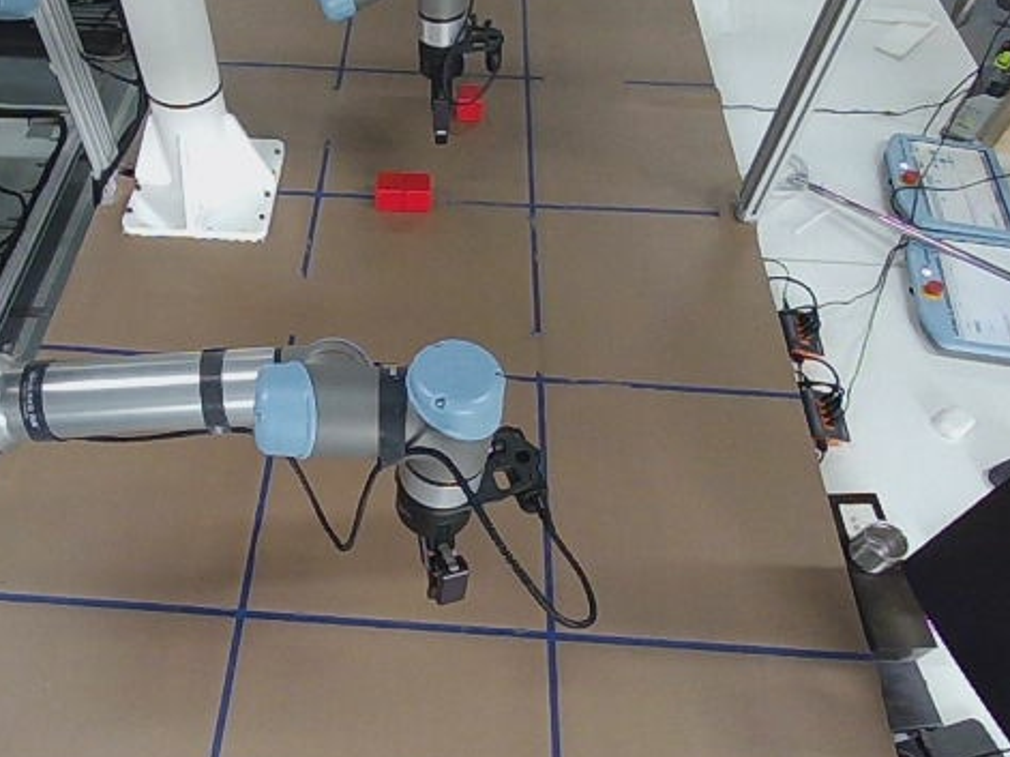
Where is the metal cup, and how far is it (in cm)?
(878, 545), 109.3 cm
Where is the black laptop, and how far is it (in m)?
(1002, 586), 0.856 m
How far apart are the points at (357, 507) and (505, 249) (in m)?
0.563
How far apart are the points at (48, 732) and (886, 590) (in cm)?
109.8
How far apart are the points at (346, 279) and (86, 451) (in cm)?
50.5
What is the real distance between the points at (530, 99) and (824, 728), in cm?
125.6
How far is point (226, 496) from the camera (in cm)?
112.0
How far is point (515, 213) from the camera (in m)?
1.458
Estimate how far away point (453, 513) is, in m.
0.720
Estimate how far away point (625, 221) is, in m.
1.449
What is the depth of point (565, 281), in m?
1.362
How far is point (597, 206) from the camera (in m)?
1.473
